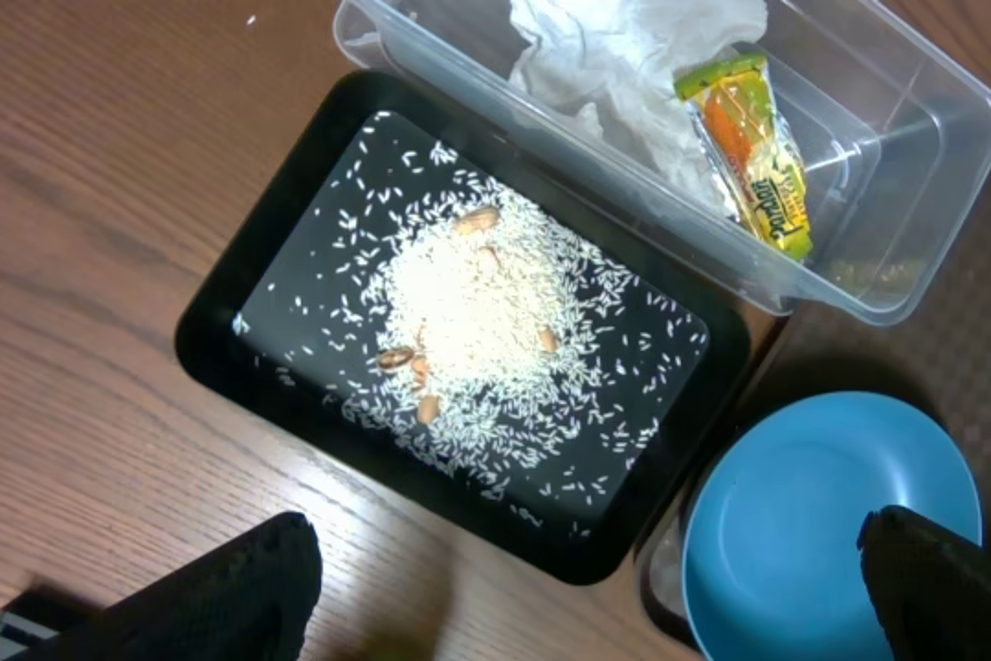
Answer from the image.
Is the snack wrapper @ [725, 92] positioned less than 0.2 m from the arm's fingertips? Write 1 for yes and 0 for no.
0

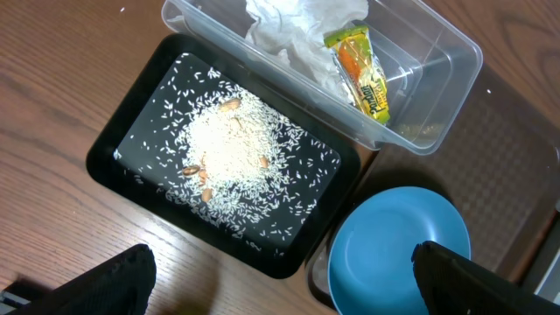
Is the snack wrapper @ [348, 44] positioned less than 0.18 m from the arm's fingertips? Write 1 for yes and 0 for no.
0

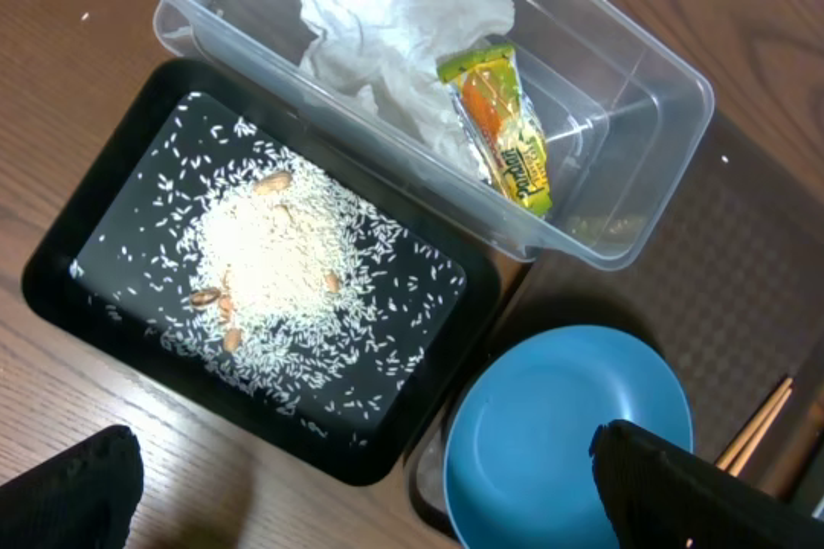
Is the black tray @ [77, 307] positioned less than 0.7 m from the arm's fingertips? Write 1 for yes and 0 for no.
1

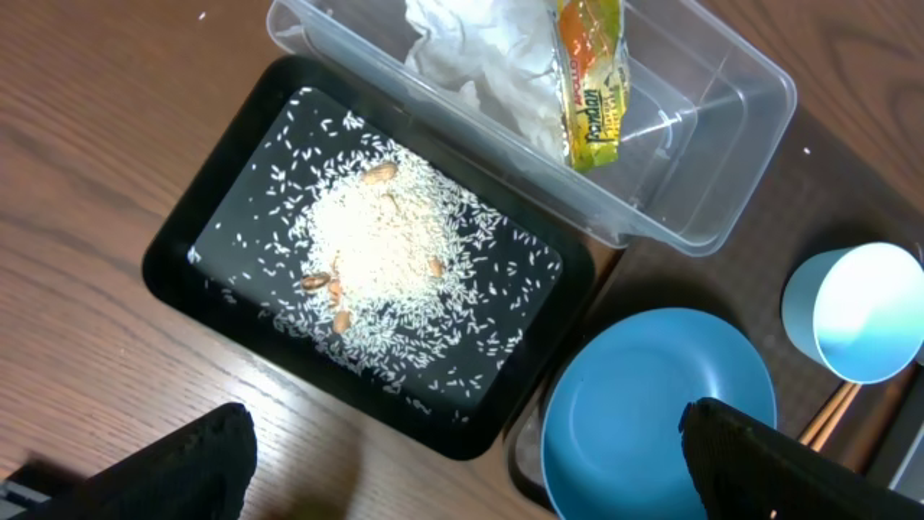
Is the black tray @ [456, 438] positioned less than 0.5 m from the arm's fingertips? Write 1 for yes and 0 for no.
1

